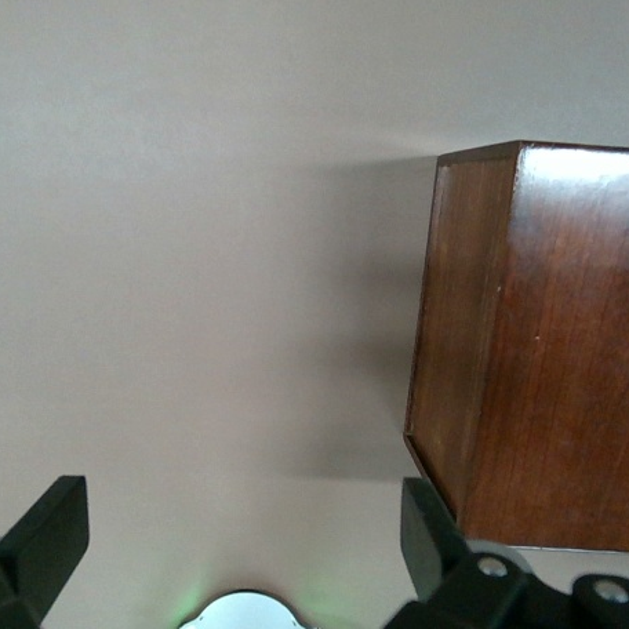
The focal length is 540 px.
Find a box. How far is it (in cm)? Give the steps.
Location: (577, 367)
Edges: (555, 546), (583, 146)
Apparent size = sqrt((583 - 555)^2 + (546 - 146)^2) = 401 px
Physical size: about 34.0 cm
Depth = focal length * physical size / apparent size = 540 * 34.0 / 401 = 45.8 cm
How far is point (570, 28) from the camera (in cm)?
57.9
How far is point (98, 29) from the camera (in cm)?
57.7
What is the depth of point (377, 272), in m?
0.633
